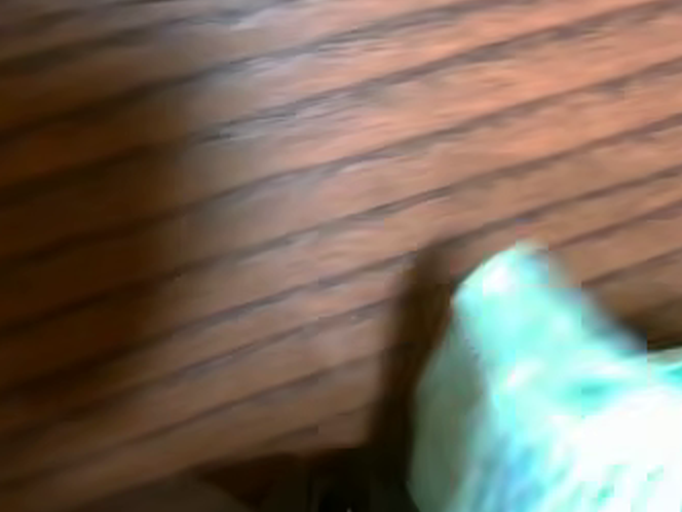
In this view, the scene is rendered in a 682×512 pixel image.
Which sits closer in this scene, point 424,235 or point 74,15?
point 74,15

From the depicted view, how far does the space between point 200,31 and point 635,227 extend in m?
0.073

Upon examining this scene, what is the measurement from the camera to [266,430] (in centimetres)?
9.4

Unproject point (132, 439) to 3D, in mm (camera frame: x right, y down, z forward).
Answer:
(-28, 24, 88)

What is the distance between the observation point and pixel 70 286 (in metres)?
0.081

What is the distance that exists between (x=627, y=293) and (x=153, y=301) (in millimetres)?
75

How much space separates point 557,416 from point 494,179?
3.5cm

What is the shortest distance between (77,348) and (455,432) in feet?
0.175

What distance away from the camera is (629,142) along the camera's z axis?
10.4cm

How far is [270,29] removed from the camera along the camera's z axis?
82 millimetres

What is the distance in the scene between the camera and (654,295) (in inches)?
4.42

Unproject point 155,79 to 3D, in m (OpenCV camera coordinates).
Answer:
(-0.022, -0.021, 0.079)

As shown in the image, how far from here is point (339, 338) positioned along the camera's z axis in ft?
0.311

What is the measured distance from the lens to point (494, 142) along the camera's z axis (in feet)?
0.315

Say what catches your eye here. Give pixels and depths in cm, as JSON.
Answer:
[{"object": "packet", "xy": [670, 486], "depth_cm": 10.3}]

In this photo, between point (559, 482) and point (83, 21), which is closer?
point (83, 21)

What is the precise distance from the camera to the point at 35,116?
7.6 cm
